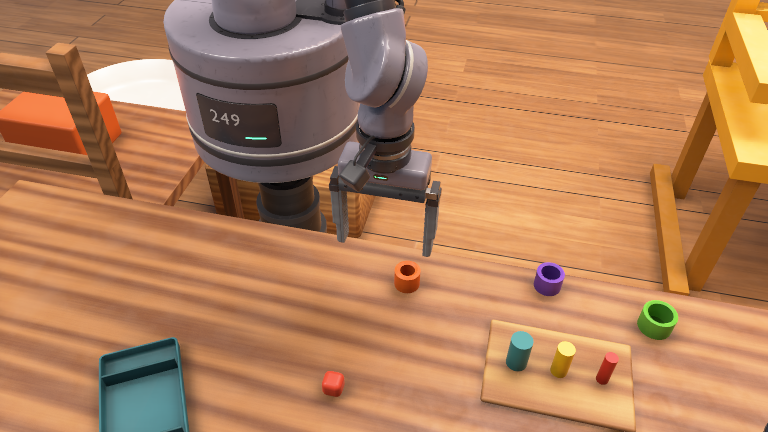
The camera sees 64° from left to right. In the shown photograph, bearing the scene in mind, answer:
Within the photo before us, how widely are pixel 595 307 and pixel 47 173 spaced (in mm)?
1472

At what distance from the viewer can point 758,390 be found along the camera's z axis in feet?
2.622

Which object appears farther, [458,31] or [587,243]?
[458,31]

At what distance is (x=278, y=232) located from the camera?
100.2cm

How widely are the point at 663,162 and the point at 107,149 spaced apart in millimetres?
2082

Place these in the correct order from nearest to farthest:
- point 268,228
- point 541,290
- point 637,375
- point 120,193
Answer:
point 637,375 < point 541,290 < point 268,228 < point 120,193

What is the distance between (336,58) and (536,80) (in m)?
2.096

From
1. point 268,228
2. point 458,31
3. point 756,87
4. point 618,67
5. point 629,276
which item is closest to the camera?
point 268,228

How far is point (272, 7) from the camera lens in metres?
1.003

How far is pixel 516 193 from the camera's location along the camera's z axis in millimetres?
2357

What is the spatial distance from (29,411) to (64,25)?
311.5 cm

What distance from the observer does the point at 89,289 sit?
0.914 m

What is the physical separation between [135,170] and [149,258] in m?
0.820

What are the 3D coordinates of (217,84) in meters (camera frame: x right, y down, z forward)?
(-0.272, -0.215, 1.013)

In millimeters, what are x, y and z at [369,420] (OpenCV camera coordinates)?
(-18, 253, 766)

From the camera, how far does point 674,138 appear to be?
261.6cm

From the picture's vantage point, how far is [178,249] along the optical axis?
3.195 feet

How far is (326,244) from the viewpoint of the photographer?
38.72 inches

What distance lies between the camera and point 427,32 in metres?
3.285

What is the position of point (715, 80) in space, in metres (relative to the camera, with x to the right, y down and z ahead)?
(1.035, -0.423, 1.932)

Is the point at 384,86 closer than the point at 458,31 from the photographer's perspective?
Yes

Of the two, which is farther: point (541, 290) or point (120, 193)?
point (120, 193)

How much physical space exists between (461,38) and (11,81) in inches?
94.68
